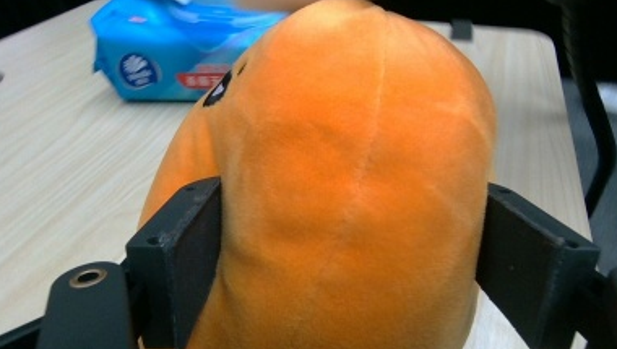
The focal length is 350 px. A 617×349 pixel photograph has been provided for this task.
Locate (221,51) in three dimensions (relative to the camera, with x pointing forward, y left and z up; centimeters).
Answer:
(25.4, 6.2, 8.9)

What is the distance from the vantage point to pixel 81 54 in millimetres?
383

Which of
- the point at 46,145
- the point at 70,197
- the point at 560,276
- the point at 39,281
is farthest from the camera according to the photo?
the point at 46,145

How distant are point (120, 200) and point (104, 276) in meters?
0.18

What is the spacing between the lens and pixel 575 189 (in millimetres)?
202

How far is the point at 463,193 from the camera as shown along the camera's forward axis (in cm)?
7.3

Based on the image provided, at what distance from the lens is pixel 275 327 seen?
0.07m

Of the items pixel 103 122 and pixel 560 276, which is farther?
pixel 103 122

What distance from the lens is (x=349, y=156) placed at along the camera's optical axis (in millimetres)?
69

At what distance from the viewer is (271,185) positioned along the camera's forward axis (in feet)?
0.23

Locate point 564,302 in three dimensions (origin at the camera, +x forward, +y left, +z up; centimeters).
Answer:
(6.6, -4.8, -2.4)

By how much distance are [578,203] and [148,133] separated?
0.29 m

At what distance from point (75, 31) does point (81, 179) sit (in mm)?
298

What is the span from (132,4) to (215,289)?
283mm

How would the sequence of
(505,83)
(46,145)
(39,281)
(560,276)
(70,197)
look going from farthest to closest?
(505,83)
(46,145)
(70,197)
(39,281)
(560,276)

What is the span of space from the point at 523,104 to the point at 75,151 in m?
0.34

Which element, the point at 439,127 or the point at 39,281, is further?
the point at 39,281

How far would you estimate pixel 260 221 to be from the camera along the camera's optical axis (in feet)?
0.23

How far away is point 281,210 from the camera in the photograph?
0.228ft

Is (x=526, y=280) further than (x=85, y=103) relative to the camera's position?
No

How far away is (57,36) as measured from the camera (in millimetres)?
424

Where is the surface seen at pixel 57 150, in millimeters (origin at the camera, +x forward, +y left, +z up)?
(261, 186, 18)

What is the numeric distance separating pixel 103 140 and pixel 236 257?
0.788 ft
